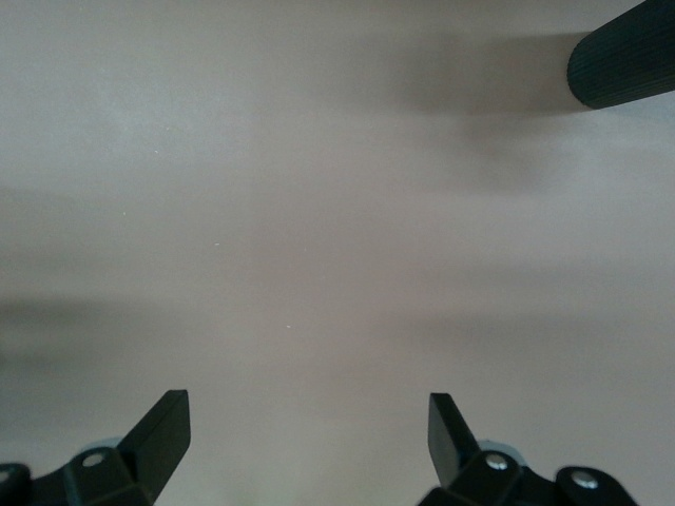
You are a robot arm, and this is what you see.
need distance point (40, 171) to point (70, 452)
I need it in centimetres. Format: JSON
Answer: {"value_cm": 42.7}
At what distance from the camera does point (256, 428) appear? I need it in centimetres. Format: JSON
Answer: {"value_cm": 61.5}
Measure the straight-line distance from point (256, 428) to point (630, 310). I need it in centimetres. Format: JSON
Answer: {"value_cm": 56.9}
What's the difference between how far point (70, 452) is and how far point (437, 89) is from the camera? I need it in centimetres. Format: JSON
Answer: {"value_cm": 10.9}
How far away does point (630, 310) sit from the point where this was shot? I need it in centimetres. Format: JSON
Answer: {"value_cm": 57.3}
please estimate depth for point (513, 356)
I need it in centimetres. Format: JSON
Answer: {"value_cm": 58.7}
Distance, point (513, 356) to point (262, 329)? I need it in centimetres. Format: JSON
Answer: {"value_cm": 36.4}
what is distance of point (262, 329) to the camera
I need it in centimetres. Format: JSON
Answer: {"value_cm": 58.2}
